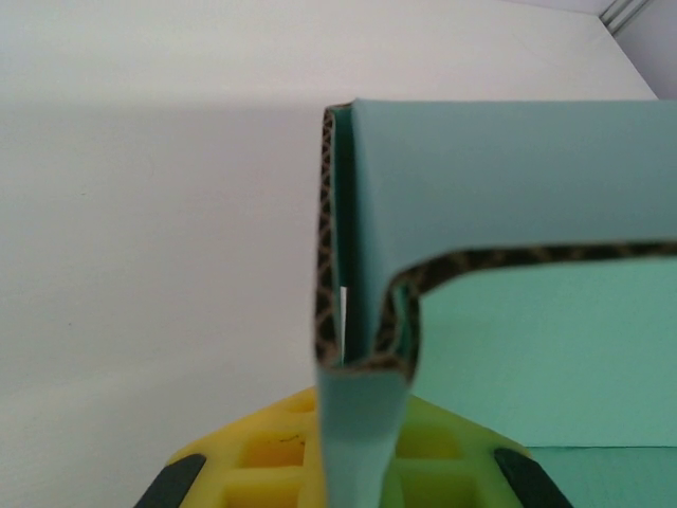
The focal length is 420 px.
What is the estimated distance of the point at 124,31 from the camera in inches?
12.25

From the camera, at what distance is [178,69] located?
31.5cm

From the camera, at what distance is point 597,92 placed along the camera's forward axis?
0.574 metres

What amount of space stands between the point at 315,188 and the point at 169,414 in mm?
180

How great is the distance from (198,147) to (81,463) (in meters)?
0.200

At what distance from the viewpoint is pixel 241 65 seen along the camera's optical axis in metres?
0.341

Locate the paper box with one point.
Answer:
[360,424]

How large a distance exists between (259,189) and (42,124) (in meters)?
0.139

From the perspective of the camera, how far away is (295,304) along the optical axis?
26.6 centimetres

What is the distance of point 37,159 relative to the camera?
0.245 meters

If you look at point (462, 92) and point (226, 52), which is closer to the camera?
point (226, 52)

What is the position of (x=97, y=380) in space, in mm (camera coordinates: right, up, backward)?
(-120, -64, -208)

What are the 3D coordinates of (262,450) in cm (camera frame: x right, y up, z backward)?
(-1.3, -3.4, -7.1)

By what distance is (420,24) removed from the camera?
0.476 metres

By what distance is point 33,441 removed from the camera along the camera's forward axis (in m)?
0.188

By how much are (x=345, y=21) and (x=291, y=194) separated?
0.233 meters

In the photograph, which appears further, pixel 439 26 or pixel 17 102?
pixel 439 26

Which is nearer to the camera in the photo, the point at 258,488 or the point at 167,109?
the point at 258,488
